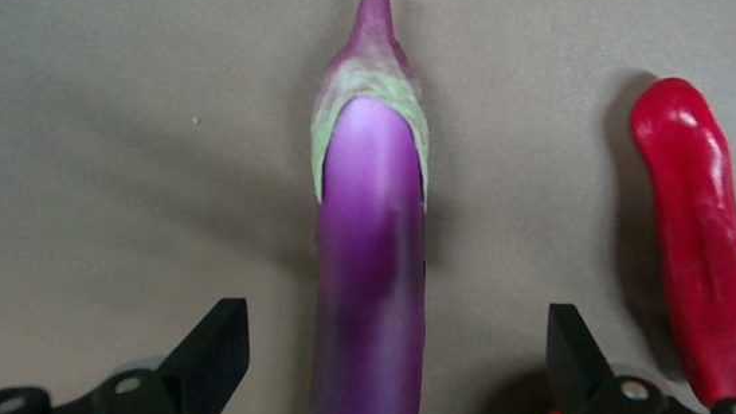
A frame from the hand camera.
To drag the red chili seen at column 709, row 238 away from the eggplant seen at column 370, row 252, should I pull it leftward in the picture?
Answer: No.
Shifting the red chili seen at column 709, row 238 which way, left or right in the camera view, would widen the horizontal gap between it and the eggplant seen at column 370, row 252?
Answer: Right.
